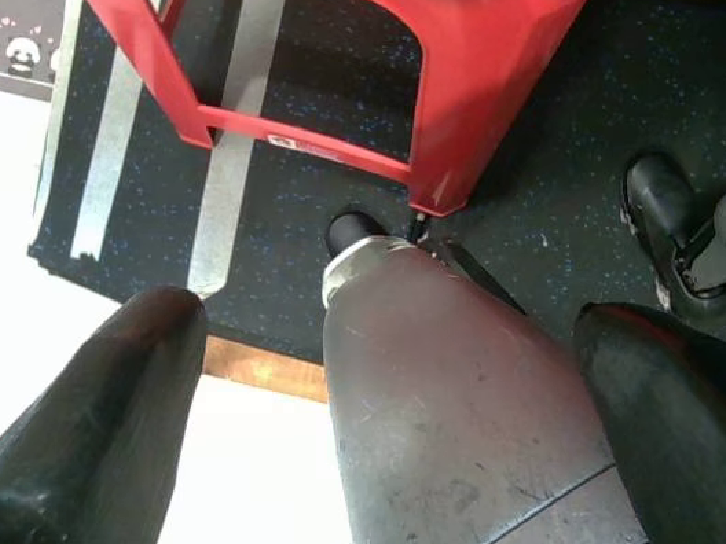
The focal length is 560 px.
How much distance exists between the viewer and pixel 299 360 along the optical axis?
65.8 centimetres

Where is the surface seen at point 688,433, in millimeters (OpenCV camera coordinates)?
(42, 21, 72)

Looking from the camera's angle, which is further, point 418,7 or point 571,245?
point 571,245

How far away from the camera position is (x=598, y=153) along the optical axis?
608 millimetres

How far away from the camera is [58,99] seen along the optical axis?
60.6cm

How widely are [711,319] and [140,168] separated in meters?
0.65

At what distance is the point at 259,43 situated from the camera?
0.60 m

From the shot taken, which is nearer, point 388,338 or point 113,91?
point 388,338

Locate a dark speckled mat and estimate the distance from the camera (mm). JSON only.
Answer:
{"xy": [557, 164], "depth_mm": 611}

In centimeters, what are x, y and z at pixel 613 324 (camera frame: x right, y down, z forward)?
(4.0, 0.9, 9.0)

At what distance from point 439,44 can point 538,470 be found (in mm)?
219

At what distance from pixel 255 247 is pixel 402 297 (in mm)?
455

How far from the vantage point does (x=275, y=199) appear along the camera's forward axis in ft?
2.02

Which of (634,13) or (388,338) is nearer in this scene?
(388,338)

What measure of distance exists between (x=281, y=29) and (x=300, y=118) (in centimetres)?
10.1

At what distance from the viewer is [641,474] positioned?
0.275ft

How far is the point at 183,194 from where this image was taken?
616mm

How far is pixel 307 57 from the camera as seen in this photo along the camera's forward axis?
1.969 feet
